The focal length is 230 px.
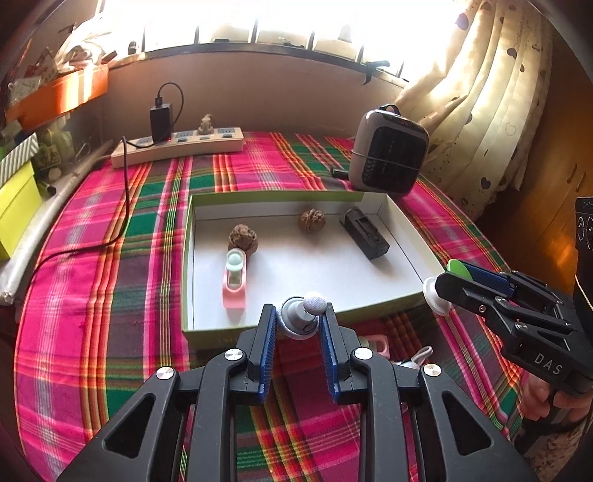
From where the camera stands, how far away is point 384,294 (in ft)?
0.690

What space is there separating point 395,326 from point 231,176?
280mm

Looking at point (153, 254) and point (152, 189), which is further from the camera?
point (152, 189)

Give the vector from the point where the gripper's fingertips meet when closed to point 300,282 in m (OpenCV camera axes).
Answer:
(0.004, -0.008, 0.073)

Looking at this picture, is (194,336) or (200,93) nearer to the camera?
(194,336)

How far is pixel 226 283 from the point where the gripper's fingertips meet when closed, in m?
0.063

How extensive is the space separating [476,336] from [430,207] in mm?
258

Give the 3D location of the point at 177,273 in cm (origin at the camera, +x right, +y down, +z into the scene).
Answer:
(-10.8, 1.9, 18.7)

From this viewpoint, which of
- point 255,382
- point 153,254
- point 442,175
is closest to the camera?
point 255,382

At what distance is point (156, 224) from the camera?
0.221m

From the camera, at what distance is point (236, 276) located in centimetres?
16.9

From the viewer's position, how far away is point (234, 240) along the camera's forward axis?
0.191 meters

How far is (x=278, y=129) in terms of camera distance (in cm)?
52.4

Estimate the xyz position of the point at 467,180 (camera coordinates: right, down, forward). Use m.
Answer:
(0.660, -0.277, 0.669)

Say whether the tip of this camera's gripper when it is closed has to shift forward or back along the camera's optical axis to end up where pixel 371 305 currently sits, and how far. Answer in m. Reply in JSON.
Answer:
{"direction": "forward", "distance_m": 0.026}

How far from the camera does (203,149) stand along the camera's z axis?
0.344 meters

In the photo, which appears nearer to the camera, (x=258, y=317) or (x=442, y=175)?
(x=258, y=317)

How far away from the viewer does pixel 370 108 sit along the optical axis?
1.710 ft

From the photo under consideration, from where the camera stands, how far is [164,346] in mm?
141

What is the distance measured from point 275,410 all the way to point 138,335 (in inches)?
4.66

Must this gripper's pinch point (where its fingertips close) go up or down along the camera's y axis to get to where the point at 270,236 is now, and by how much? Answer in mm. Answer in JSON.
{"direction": "up", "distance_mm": 51}

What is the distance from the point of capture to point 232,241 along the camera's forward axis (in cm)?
19.4

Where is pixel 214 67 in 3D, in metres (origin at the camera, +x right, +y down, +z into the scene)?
(-0.187, -0.423, 0.372)

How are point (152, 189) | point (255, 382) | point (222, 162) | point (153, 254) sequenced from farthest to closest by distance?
point (222, 162), point (152, 189), point (153, 254), point (255, 382)

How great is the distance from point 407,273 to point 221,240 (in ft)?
0.668

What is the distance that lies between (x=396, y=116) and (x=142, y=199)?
1.201ft

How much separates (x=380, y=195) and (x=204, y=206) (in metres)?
0.214
